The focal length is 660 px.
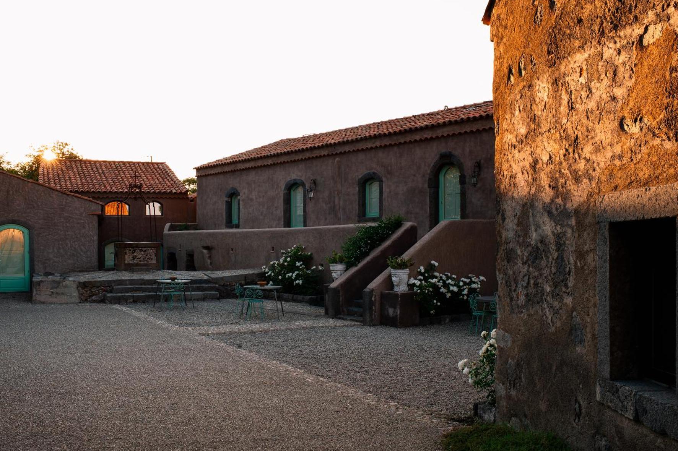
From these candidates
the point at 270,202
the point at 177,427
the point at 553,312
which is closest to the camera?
the point at 553,312

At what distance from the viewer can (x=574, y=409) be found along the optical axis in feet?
13.7

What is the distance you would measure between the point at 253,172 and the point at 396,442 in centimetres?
1957

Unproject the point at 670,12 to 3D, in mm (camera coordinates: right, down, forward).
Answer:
(1636, -1053, 3292)

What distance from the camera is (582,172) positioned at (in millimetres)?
4074

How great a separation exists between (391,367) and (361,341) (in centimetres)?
202

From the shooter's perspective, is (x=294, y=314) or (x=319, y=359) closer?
(x=319, y=359)

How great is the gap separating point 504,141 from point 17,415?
15.5 feet

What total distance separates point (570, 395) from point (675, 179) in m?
1.64

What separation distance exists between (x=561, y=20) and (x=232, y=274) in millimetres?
14159

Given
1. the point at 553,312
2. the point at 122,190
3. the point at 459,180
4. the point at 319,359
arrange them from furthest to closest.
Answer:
the point at 122,190 > the point at 459,180 > the point at 319,359 > the point at 553,312

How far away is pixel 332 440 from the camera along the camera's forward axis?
5.03 metres

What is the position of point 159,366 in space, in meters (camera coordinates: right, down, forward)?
(-2.17, 1.71, 7.96)

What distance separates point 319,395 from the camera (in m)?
6.49

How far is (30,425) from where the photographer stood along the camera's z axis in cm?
535

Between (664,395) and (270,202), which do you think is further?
(270,202)

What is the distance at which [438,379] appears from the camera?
7.32m

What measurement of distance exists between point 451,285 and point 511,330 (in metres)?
7.48

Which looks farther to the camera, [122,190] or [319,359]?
[122,190]

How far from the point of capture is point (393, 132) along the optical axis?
712 inches

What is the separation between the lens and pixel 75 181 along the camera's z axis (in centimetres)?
2886

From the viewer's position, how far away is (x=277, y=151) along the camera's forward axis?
22.6 m

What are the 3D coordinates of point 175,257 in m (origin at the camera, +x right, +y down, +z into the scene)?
(-6.22, 1.21, 25.00)
